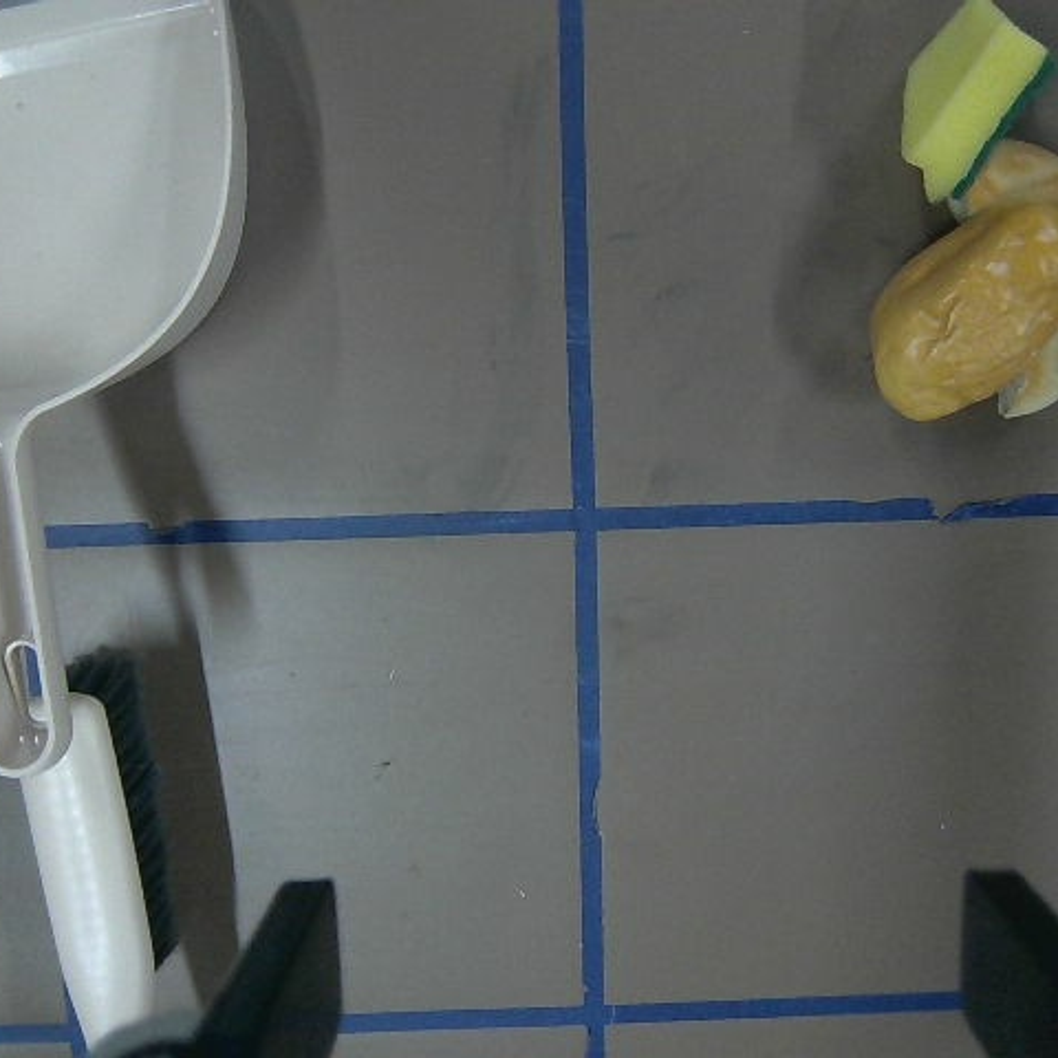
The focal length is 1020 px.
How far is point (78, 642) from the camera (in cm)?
45.5
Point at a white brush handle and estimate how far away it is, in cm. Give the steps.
Position in the image: (78, 821)
Endpoints: (43, 878), (136, 859)
Size in the image = √((136 − 43)² + (878 − 859)²) = 95 px
Actual size ≈ 3.6 cm
Depth = focal length × actual size / size in the image = 1020 × 3.6 / 95 = 38.7 cm
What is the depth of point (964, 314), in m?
0.39
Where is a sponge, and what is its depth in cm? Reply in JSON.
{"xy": [979, 71], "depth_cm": 37.2}
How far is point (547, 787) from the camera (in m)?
0.47
